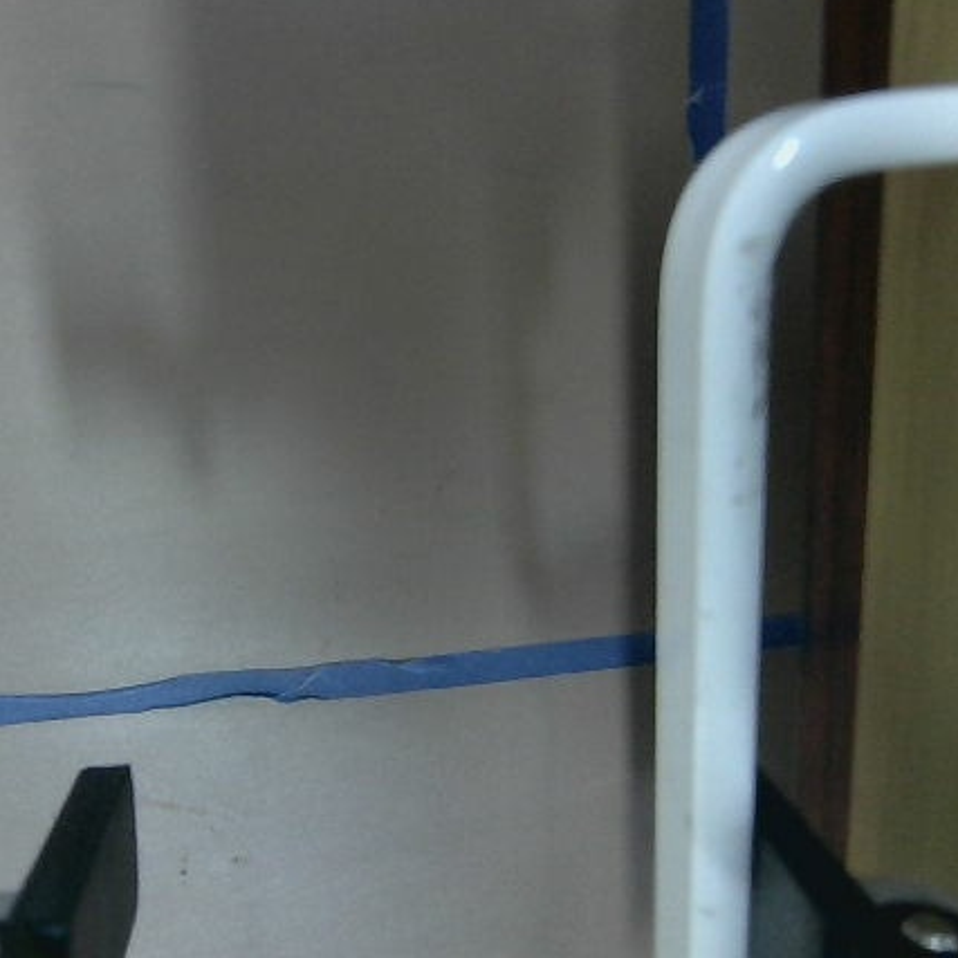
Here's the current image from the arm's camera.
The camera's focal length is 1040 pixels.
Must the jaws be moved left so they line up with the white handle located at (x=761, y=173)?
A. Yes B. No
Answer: B. No
